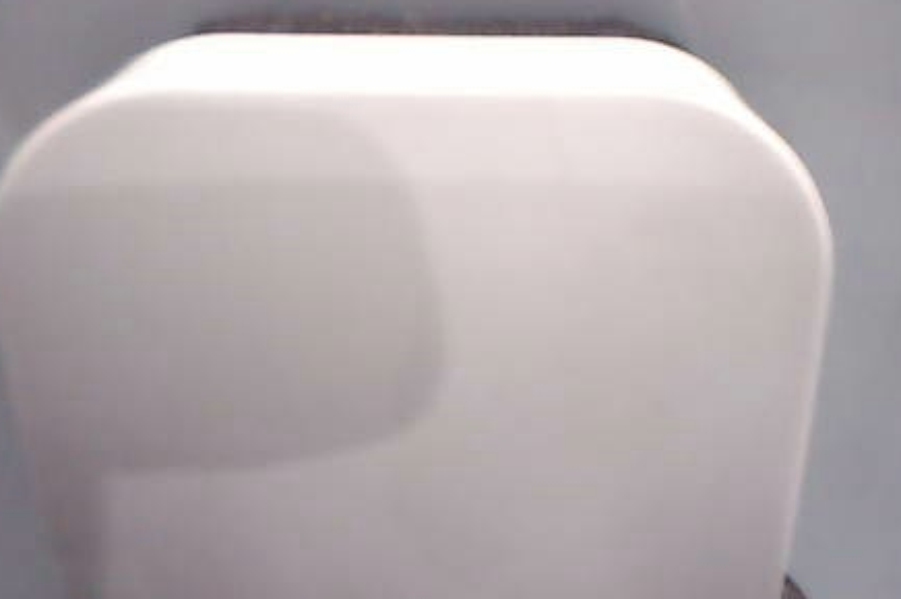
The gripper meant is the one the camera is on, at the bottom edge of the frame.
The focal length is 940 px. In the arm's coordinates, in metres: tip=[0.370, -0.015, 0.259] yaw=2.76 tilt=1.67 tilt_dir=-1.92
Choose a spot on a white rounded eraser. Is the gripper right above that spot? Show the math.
White rounded eraser: pixel (416, 383)
Going straight down, the gripper lands at: (455, 581)
Gap right in the picture ≈ -0.009 m
Gap up in the picture ≈ -0.013 m (measured parallel to the ground, though from here the point appears above the landing spot)
Picture right, in the arm's axes = (cos(yaw), sin(yaw)) = (cos(2.76), sin(2.76)) = (-0.928, 0.372)
Picture up, in the arm's axes = (-sin(yaw), cos(yaw)) = (-0.372, -0.928)
Move = gap right × picture right + gap up × picture up = -0.009 × (-0.928, 0.372) + (-0.013) × (-0.372, -0.928) = (0.013, 0.009) m
Target = tip + move = (0.370, -0.015) + (0.013, 0.009) = (0.383, -0.006) m
Length of the move = √(0.013² + 0.009²) = 0.016 m
Lined up (within 0.02 m)? 0.016 < 0.02, so yes
